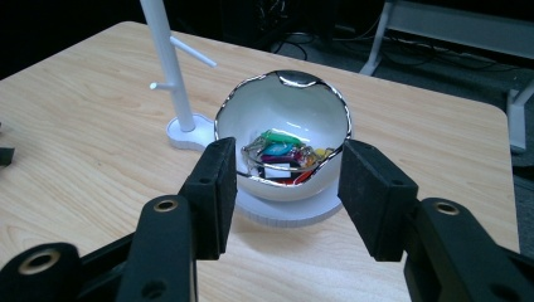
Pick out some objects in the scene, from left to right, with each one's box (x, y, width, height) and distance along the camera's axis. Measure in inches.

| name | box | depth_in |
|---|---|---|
| white mug tree | [141, 0, 76, 151] | 14.5 |
| white round stand | [166, 113, 48, 39] | 14.2 |
| white bowl | [214, 70, 137, 131] | 12.0 |
| white round stand | [236, 181, 107, 47] | 11.1 |

